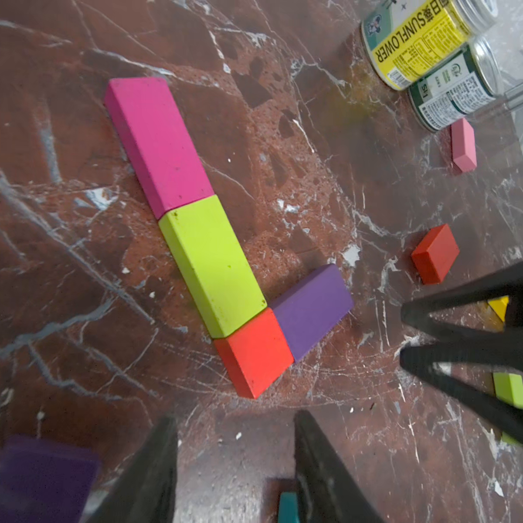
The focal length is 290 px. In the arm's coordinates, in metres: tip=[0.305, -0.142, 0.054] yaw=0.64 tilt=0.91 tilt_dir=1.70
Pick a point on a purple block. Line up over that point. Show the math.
Purple block: pixel (309, 309)
Going straight down, the gripper lands at: (183, 407)
Gap right in the image ≈ 0.067 m
Gap up in the image ≈ 0.043 m
Image right, in the arm's axes = (cos(yaw), sin(yaw)) = (cos(0.64), sin(0.64)) = (0.802, 0.597)
Image up, in the arm's axes = (-sin(yaw), cos(yaw)) = (-0.597, 0.802)
Move = gap right × image right + gap up × image up = 0.067 × (0.802, 0.597) + 0.043 × (-0.597, 0.802) = (0.028, 0.074) m
New position = tip + move = (0.305, -0.142) + (0.028, 0.074) = (0.333, -0.068) m
Distance to move = √(0.028² + 0.074²) = 0.079 m
Lined up to begin with (within 0.02 m)? 0.079 ≥ 0.02, so no
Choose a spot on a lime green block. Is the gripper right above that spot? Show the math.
Lime green block: pixel (195, 227)
Going straight down, the gripper lands at: (183, 407)
Gap right in the image ≈ -0.004 m
Gap up in the image ≈ 0.074 m
Image right, in the arm's axes = (cos(yaw), sin(yaw)) = (cos(0.64), sin(0.64)) = (0.802, 0.597)
Image up, in the arm's axes = (-sin(yaw), cos(yaw)) = (-0.597, 0.802)
Move = gap right × image right + gap up × image up = -0.004 × (0.802, 0.597) + 0.074 × (-0.597, 0.802) = (-0.047, 0.057) m
New position = tip + move = (0.305, -0.142) + (-0.047, 0.057) = (0.258, -0.085) m
Distance to move = √((-0.047)² + 0.057²) = 0.074 m
Lined up (within 0.02 m)? 0.074 ≥ 0.02, so no
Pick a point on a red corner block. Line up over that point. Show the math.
Red corner block: pixel (253, 351)
Going straight down, the gripper lands at: (183, 407)
Gap right in the image ≈ 0.029 m
Gap up in the image ≈ 0.022 m
Image right, in the arm's axes = (cos(yaw), sin(yaw)) = (cos(0.64), sin(0.64)) = (0.802, 0.597)
Image up, in the arm's axes = (-sin(yaw), cos(yaw)) = (-0.597, 0.802)
Move = gap right × image right + gap up × image up = 0.029 × (0.802, 0.597) + 0.022 × (-0.597, 0.802) = (0.010, 0.035) m
New position = tip + move = (0.305, -0.142) + (0.010, 0.035) = (0.315, -0.107) m
Distance to move = √(0.010² + 0.035²) = 0.036 m
Lined up to begin with (within 0.02 m)? 0.036 ≥ 0.02, so no
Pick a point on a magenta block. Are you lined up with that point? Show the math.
Magenta block: pixel (140, 104)
Going straight down, the gripper lands at: (183, 407)
Gap right in the image ≈ -0.035 m
Gap up in the image ≈ 0.124 m
Image right, in the arm's axes = (cos(yaw), sin(yaw)) = (cos(0.64), sin(0.64)) = (0.802, 0.597)
Image up, in the arm's axes = (-sin(yaw), cos(yaw)) = (-0.597, 0.802)
Move = gap right × image right + gap up × image up = -0.035 × (0.802, 0.597) + 0.124 × (-0.597, 0.802) = (-0.102, 0.079) m
New position = tip + move = (0.305, -0.142) + (-0.102, 0.079) = (0.203, -0.063) m
Distance to move = √((-0.102)² + 0.079²) = 0.129 m
Lined up (within 0.02 m)? 0.129 ≥ 0.02, so no
